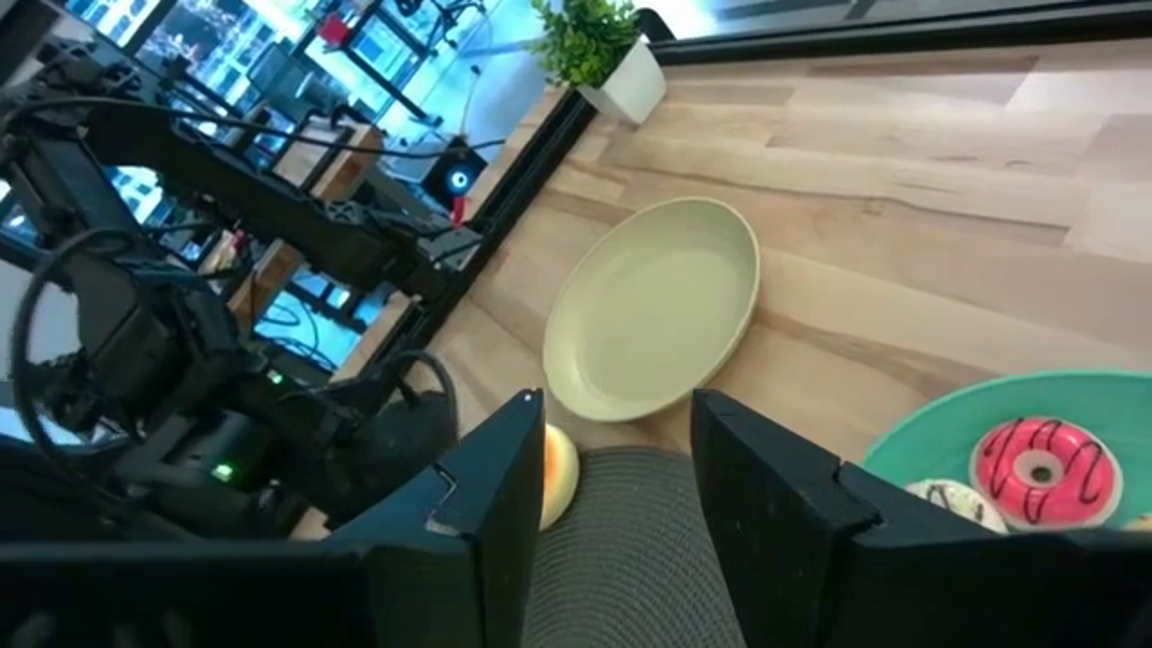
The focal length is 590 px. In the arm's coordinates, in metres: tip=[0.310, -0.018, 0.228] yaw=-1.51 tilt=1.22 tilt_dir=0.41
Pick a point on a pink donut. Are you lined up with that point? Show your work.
Pink donut: pixel (1035, 463)
Going straight down, the gripper lands at: (992, 643)
Error right in the picture ≈ 0.047 m
Error up in the picture ≈ 0.056 m
Picture right, in the arm's axes = (cos(yaw), sin(yaw)) = (cos(-1.51), sin(-1.51)) = (0.061, -0.998)
Picture up, in the arm's axes = (-sin(yaw), cos(yaw)) = (0.998, 0.061)
Move = error right × picture right + error up × picture up = 0.047 × (0.061, -0.998) + 0.056 × (0.998, 0.061) = (0.059, -0.043) m
Target = tip + move = (0.310, -0.018) + (0.059, -0.043) = (0.369, -0.061) m
Distance to move = √(0.059² + (-0.043)²) = 0.073 m
Lined up (within 0.02 m)? 0.073 ≥ 0.02, so no
